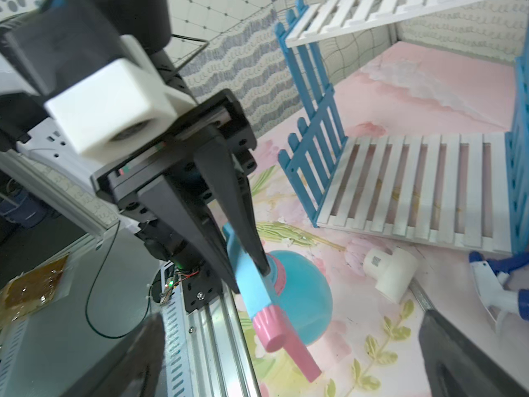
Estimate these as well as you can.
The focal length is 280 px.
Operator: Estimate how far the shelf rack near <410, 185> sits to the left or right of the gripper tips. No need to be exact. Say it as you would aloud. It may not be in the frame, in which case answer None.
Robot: Right by twenty centimetres
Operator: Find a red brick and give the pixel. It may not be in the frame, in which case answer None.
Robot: None
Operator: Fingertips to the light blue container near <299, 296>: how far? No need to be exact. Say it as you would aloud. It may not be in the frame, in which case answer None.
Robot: Ten centimetres
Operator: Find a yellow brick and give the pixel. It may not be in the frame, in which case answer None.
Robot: None
